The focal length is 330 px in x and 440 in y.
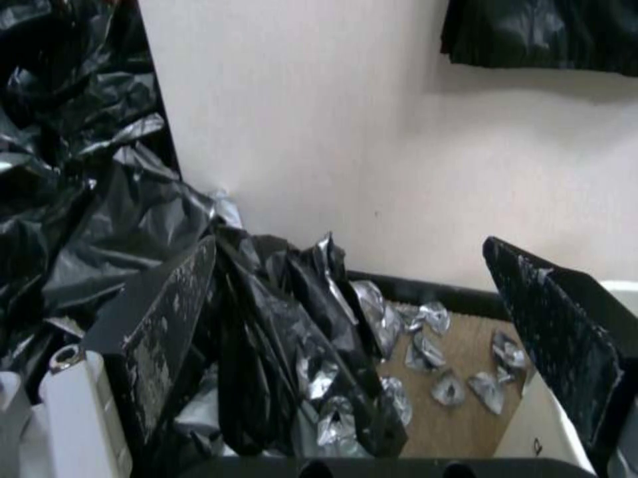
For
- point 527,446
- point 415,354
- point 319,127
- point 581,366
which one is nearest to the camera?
point 581,366

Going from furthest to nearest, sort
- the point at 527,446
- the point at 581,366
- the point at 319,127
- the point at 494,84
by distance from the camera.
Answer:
the point at 319,127 → the point at 494,84 → the point at 527,446 → the point at 581,366

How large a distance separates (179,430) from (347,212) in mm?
365

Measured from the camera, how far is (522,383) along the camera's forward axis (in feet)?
1.892

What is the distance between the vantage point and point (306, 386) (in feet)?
1.300

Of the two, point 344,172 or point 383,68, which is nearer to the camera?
point 383,68

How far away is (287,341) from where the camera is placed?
396 millimetres

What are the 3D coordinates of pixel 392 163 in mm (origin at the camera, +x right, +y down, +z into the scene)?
(118, -93, 524)

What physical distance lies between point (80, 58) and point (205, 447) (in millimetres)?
483

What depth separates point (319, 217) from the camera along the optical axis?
0.606 metres

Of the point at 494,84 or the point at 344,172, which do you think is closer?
the point at 494,84

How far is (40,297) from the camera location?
0.374m

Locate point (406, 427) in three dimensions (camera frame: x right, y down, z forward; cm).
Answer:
(14.4, 23.2, 53.4)

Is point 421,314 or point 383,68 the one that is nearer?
point 383,68

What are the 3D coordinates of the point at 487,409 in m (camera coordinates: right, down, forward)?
(0.287, 0.217, 0.551)

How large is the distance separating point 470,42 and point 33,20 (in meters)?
0.611

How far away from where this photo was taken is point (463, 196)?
0.534m

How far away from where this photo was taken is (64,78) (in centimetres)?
50.6

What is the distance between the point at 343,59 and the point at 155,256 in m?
0.329

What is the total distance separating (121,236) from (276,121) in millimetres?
255

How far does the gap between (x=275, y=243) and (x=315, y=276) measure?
7.2 centimetres

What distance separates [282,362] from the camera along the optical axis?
1.285 ft

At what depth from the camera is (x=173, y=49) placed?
0.489 m
